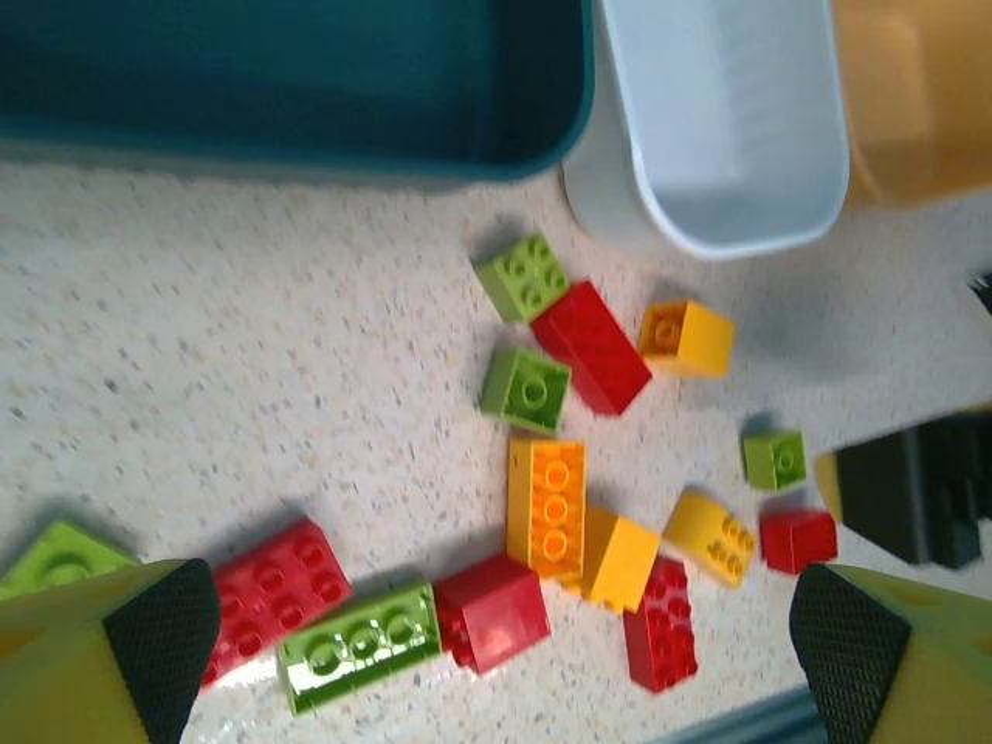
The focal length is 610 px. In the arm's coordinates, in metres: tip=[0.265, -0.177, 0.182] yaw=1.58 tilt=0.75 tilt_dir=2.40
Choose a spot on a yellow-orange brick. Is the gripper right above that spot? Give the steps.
Yellow-orange brick: pixel (546, 510)
Where the gripper would land: (277, 474)
Gap right in the picture ≈ 0.115 m
Gap up in the picture ≈ -0.021 m
Picture right, in the arm's axes = (cos(yaw), sin(yaw)) = (cos(1.58), sin(1.58)) = (-0.009, 1.000)
Picture up, in the arm's axes = (-sin(yaw), cos(yaw)) = (-1.000, -0.009)
Move = gap right × picture right + gap up × picture up = 0.115 × (-0.009, 1.000) + (-0.021) × (-1.000, -0.009) = (0.020, 0.115) m
New position = tip + move = (0.265, -0.177) + (0.020, 0.115) = (0.285, -0.062) m
Distance to move = √(0.020² + 0.115²) = 0.117 m
Lined up (within 0.02 m)? 0.117 ≥ 0.02, so no
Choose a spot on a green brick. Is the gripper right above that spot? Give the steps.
Green brick: pixel (524, 279)
Where the gripper would land: (277, 474)
Gap right in the picture ≈ 0.104 m
Gap up in the picture ≈ 0.085 m
Picture right, in the arm's axes = (cos(yaw), sin(yaw)) = (cos(1.58), sin(1.58)) = (-0.009, 1.000)
Picture up, in the arm's axes = (-sin(yaw), cos(yaw)) = (-1.000, -0.009)
Move = gap right × picture right + gap up × picture up = 0.104 × (-0.009, 1.000) + 0.085 × (-1.000, -0.009) = (-0.086, 0.103) m
New position = tip + move = (0.265, -0.177) + (-0.086, 0.103) = (0.179, -0.074) m
Distance to move = √((-0.086)² + 0.103²) = 0.134 m
Lined up (within 0.02 m)? 0.134 ≥ 0.02, so no
